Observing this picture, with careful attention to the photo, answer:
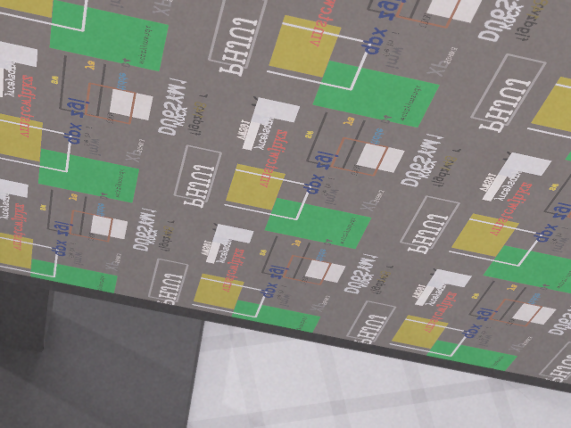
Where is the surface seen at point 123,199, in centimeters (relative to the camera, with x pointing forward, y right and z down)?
(56.9, -6.6, -0.6)

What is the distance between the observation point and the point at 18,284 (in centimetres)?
67.1

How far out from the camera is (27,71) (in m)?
0.500

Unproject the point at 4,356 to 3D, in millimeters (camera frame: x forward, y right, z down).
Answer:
(731, -148, 75)

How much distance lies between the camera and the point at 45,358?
735 mm

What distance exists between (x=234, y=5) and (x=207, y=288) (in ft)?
0.666

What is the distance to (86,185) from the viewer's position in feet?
1.847

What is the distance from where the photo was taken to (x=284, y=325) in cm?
65.1

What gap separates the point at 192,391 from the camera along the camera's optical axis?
74.4 centimetres

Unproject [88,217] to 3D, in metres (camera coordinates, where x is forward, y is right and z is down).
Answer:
(0.585, -0.083, 0.001)

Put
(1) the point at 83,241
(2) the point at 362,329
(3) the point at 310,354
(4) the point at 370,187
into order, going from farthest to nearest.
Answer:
(3) the point at 310,354
(2) the point at 362,329
(1) the point at 83,241
(4) the point at 370,187

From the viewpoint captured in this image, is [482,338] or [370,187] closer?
[370,187]

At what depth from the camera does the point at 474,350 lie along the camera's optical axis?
649mm

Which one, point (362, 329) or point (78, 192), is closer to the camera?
point (78, 192)

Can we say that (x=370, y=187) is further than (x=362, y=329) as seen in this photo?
No

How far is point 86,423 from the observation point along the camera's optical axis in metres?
0.722

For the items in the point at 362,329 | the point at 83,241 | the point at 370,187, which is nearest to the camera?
the point at 370,187

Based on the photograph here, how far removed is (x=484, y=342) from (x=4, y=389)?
25.4cm

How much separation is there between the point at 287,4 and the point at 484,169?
0.113m

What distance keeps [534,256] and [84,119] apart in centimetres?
19.1

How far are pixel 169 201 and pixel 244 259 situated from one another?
51mm

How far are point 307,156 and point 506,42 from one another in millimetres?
102

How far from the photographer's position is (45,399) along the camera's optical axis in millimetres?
724
